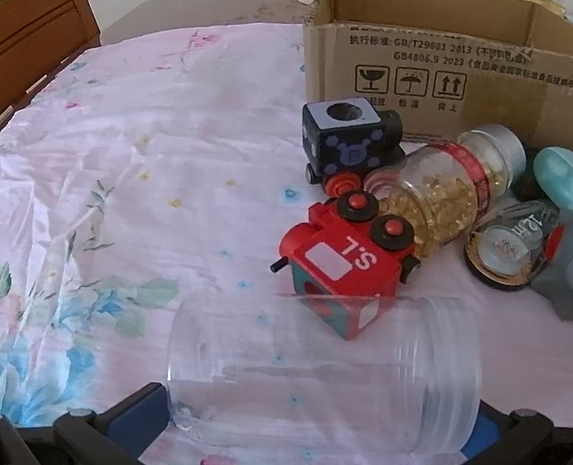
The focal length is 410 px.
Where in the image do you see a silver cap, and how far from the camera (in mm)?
[508, 150], 189 mm

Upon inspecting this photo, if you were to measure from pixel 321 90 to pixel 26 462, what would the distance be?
0.235m

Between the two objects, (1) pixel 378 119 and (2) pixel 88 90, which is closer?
(1) pixel 378 119

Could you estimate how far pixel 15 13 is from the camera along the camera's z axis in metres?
0.418

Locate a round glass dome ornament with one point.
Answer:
(507,245)

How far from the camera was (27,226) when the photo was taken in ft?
0.719

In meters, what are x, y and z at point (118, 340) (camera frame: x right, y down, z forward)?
(-0.074, 0.045, 0.163)

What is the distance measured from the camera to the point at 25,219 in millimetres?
225

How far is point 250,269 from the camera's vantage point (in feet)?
0.621

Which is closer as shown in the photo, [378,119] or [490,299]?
[490,299]

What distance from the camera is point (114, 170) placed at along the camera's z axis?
247 millimetres

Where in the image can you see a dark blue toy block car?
(348, 141)

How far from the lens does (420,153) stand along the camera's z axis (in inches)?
7.03

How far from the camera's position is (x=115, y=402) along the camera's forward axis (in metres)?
0.143

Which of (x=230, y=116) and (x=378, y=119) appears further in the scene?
(x=230, y=116)

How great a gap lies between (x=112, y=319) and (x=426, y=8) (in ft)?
1.433

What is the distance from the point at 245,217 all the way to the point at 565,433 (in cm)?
17.5

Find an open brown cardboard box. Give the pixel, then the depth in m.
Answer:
[469, 75], 0.217 m

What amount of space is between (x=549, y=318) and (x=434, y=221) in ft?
0.242

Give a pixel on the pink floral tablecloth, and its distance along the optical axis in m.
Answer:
(89, 207), 0.224 m

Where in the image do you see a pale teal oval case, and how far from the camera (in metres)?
[565, 182], 0.187 metres

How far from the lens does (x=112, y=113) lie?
0.306 metres

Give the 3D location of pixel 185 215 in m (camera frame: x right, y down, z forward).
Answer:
(-0.054, -0.010, 0.217)
